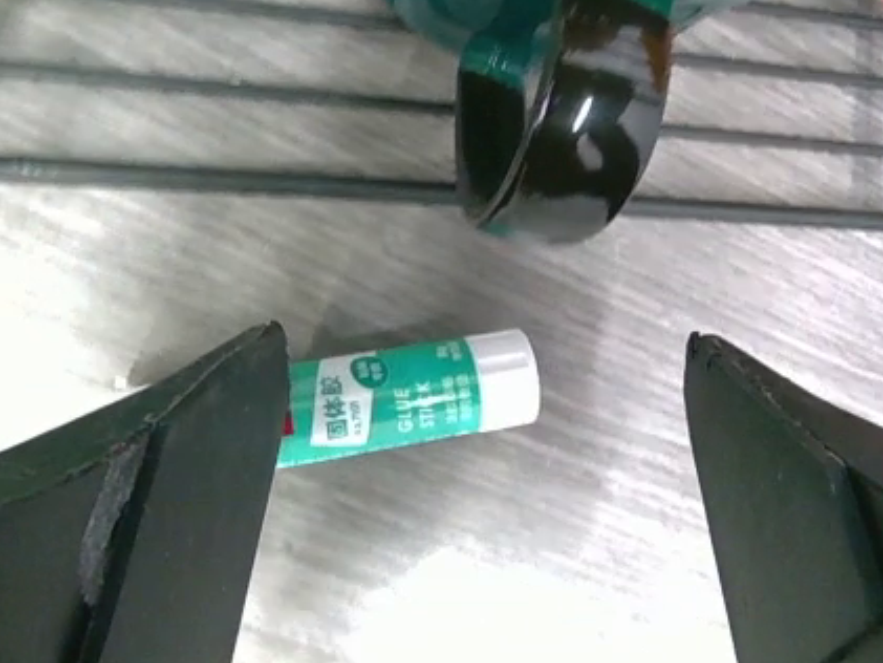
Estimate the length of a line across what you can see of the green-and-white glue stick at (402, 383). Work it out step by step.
Actual size ≈ 2.0 cm
Opposite edges: (396, 346), (412, 445)
Size in pixels = √((412 − 396)² + (445 − 346)²) = 100 px
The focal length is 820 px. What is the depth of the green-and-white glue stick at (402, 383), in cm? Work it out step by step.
Distance from the camera = focal length × actual size ÷ size in pixels = 820 × 2.0 ÷ 100 = 16.4 cm
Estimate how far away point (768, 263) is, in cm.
19.8
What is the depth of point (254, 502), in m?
0.13
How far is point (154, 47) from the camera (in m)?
0.16
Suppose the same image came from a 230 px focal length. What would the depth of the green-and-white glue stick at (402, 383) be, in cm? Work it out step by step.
Distance from the camera = focal length × actual size ÷ size in pixels = 230 × 2.0 ÷ 100 = 4.6 cm
